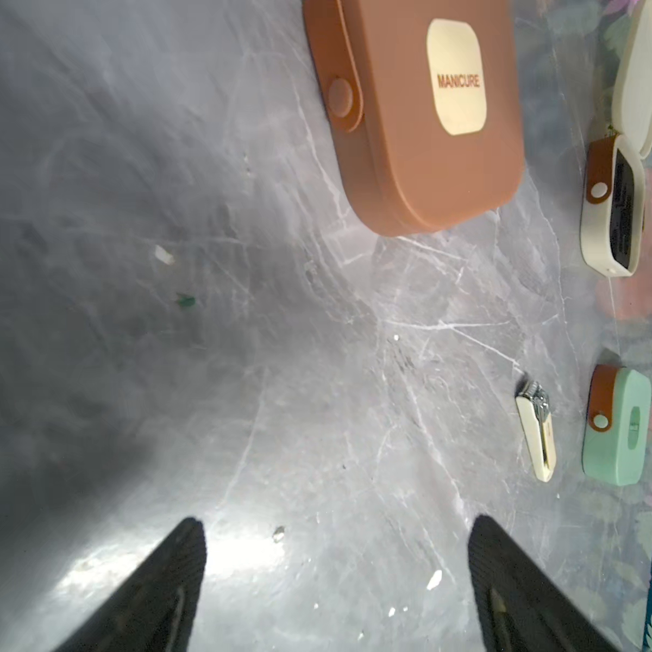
Say how far the tool tip is from the mint green case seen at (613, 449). No need to be exact.
0.35 m
